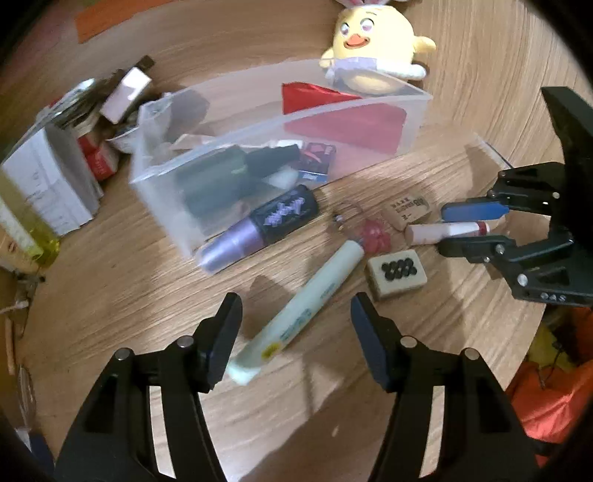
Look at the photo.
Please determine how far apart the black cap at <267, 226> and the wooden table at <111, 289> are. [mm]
approximately 145 millimetres
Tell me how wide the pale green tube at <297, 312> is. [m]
approximately 0.016 metres
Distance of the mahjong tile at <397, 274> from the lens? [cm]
approximately 12.5 centimetres
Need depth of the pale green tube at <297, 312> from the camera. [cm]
approximately 11.7 centimetres
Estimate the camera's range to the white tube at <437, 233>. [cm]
approximately 14.4 centimetres
